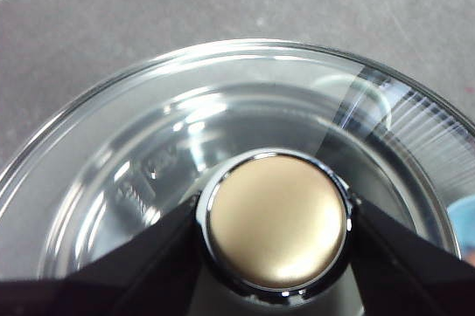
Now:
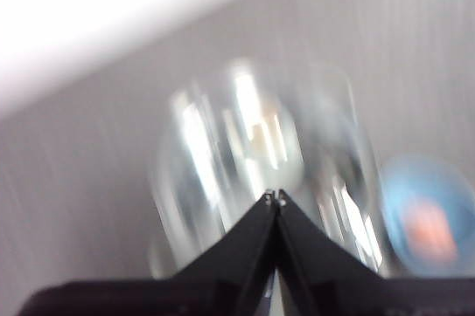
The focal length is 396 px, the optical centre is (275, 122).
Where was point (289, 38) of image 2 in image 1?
[273, 3]
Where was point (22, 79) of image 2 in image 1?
out of view
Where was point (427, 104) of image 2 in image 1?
out of view
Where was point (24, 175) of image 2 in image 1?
out of view
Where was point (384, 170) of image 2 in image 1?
hidden
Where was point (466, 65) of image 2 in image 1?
out of view
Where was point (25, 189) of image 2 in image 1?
out of view
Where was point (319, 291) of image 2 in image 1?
on the gripper
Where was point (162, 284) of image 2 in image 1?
on the gripper
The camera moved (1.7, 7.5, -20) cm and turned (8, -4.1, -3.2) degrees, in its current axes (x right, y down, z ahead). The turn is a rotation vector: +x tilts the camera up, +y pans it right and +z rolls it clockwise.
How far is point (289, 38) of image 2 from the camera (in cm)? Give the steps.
Same point in image 1: (273, 3)
Lens distortion: small
Corrected for the turn = (273, 3) rotated by (-8, 4.1, 3.2) degrees = (306, 62)
Parallax in y = 62 - 38 = 24 px
Pixels from centre = 62 - 122 = -60 px
Depth = (focal length * move down - pixels from centre * move ahead) / parallax = (396 * 7.5 - (-60) * (-20)) / 24 = (2970 - 1200) / 24 = 1770 / 24 = 73.8 cm
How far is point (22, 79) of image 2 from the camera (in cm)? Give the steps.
Same point in image 1: out of view, so can't triangulate
Depth by eye ≈ 68.7 cm
